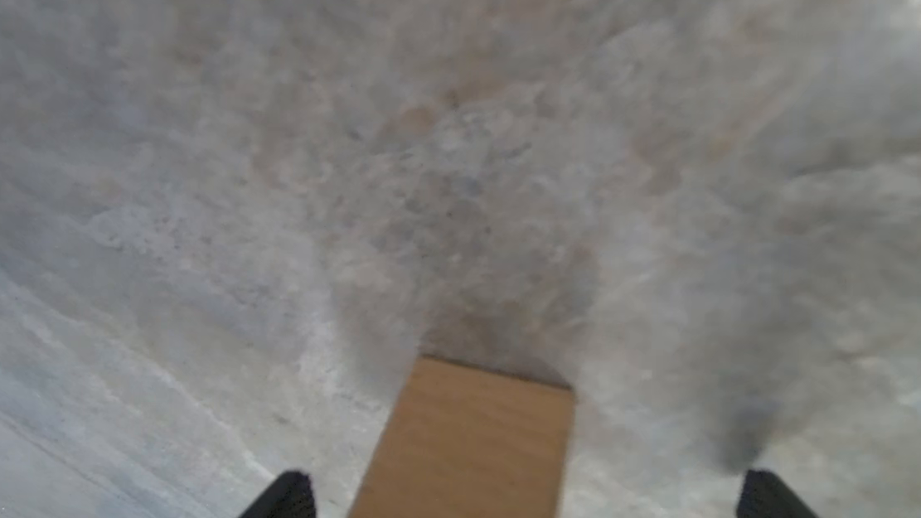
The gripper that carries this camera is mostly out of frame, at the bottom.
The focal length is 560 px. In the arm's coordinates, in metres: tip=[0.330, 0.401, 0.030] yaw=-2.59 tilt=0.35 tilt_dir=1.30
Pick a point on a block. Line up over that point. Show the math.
Block: pixel (458, 499)
Going straight down, the gripper lands at: (541, 501)
Error right in the image ≈ -0.011 m
Error up in the image ≈ 0.013 m
Image right, in the arm's axes = (cos(yaw), sin(yaw)) = (cos(-2.59), sin(-2.59)) = (-0.852, -0.524)
Image up, in the arm's axes = (-sin(yaw), cos(yaw)) = (0.524, -0.852)
Move = error right * image right + error up * image up = -0.011 * (-0.852, -0.524) + 0.013 * (0.524, -0.852) = (0.016, -0.005) m
Goal = tip + move = (0.330, 0.401) + (0.016, -0.005) = (0.346, 0.396) m
Length of the move = sqrt(0.016^2 + (-0.005)^2) = 0.017 m
Already lined up (within 0.02 m)? 0.017 < 0.02, so yes
